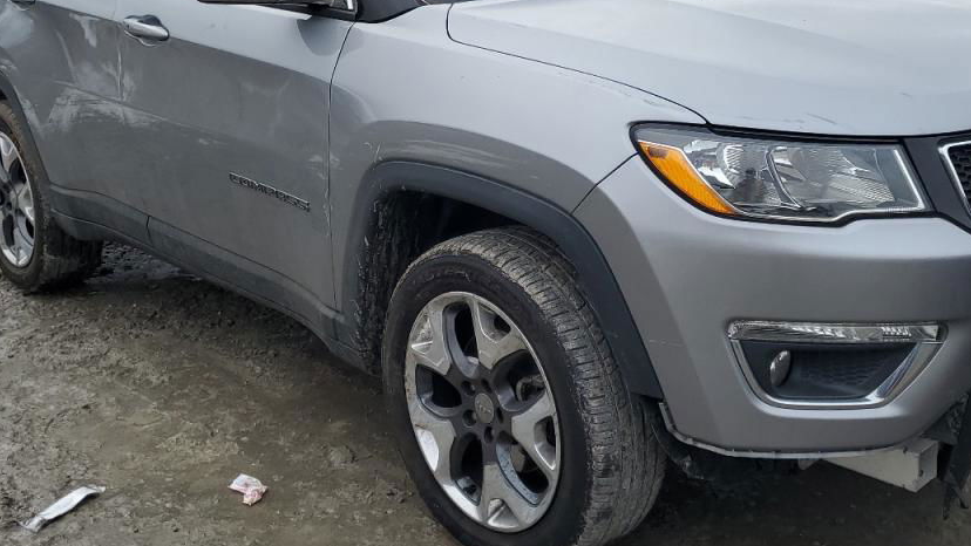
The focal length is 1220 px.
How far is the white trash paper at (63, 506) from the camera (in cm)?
334.6
